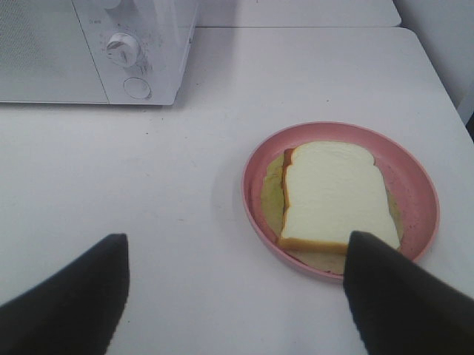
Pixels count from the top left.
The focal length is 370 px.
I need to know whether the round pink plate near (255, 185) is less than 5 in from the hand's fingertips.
no
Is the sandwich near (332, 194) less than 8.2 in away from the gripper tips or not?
no
